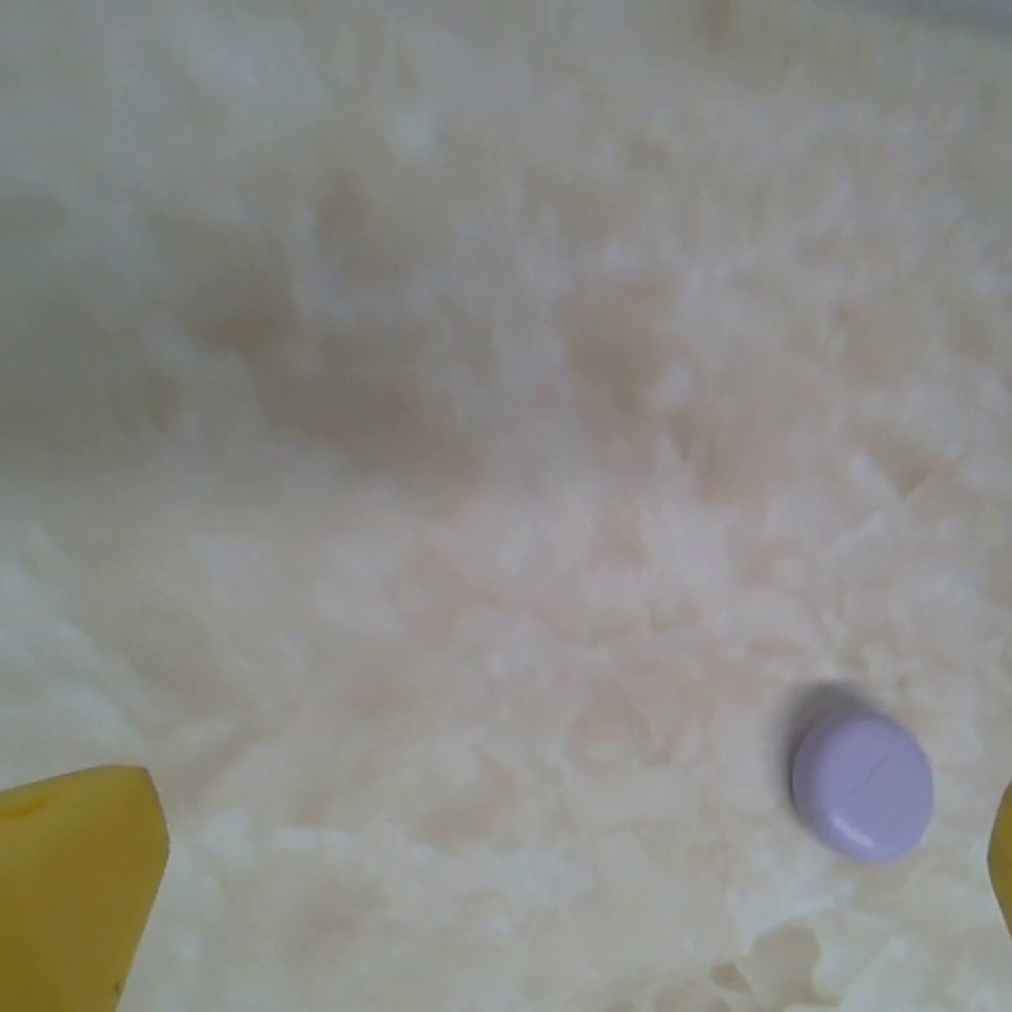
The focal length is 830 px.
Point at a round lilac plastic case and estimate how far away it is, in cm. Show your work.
Location: (863, 785)
Edge pixels: (807, 729), (918, 840)
Apparent size = sqrt((918 - 807)**2 + (840 - 729)**2) = 157 px
True size ~ 5.0 cm
Depth = focal length * true size / apparent size = 830 * 5.0 / 157 = 26.4 cm
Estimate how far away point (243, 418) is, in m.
0.27
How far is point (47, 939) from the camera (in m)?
0.07
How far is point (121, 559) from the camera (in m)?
0.24
